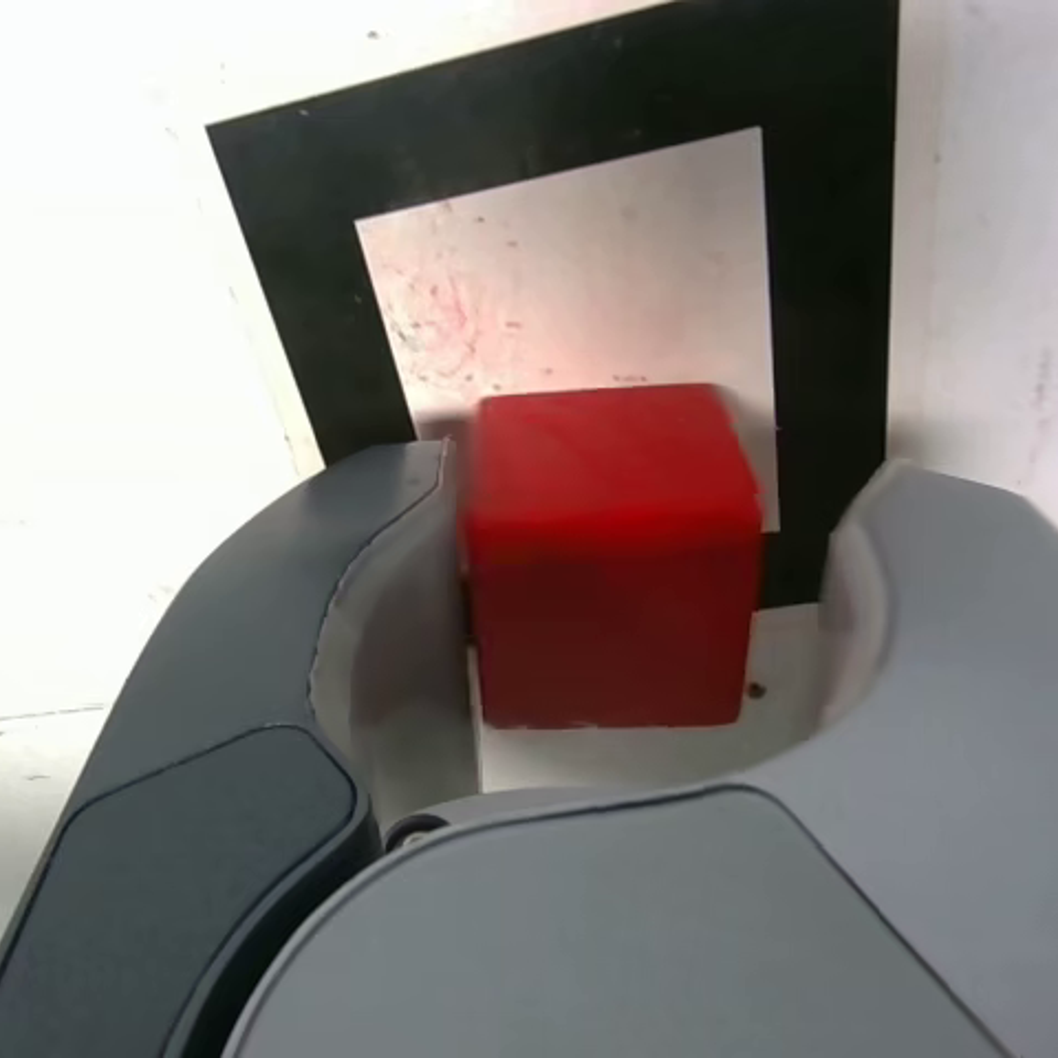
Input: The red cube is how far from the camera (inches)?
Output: It's about 4.5 inches away.
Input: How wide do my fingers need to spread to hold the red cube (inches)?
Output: Probably around 1.5 inches.
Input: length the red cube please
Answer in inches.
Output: Estimated 2.1 inches.
